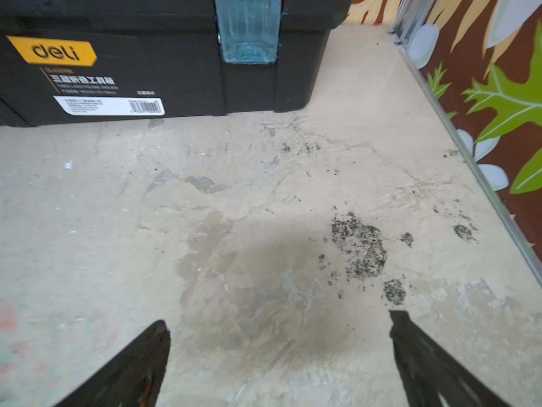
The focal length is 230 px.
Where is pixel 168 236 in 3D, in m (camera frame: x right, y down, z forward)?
(-0.085, 0.026, 0.196)

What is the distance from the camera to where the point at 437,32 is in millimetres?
368

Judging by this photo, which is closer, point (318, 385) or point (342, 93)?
point (318, 385)

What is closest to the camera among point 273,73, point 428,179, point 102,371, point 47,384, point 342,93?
point 102,371

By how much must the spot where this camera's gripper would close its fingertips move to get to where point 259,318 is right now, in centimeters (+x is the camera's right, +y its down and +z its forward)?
(-1.3, 3.0, 7.7)

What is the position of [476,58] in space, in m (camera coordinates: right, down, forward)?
(0.289, -0.190, 0.308)

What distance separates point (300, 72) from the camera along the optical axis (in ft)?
0.721

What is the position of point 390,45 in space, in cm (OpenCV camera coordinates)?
(18.9, -23.2, 35.1)

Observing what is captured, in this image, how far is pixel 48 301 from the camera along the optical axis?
17.0 centimetres

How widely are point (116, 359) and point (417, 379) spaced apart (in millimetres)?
102

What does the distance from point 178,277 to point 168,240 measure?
31 mm

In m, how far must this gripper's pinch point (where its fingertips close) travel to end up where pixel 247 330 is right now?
0.084

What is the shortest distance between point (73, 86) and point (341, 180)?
25.5cm

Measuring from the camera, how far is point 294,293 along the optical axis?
18.1 cm

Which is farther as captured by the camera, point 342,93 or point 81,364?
point 342,93

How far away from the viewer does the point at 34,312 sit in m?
0.167

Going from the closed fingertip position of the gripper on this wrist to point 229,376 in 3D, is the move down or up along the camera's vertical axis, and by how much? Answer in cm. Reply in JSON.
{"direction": "down", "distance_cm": 5.9}

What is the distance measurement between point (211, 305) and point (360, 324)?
11.5 cm

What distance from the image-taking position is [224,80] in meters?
0.217

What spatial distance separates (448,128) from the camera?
0.277 meters

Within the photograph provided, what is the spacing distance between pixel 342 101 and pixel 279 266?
8.30 inches

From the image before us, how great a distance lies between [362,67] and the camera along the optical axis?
12.52 inches

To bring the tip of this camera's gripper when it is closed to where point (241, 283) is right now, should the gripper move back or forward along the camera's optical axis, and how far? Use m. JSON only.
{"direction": "forward", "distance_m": 0.087}

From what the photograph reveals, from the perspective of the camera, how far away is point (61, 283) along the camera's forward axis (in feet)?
0.576

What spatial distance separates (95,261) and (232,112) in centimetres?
18.2

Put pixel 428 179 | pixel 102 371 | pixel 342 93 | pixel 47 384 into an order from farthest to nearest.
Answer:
pixel 342 93, pixel 428 179, pixel 47 384, pixel 102 371

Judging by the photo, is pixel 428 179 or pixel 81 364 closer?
pixel 81 364
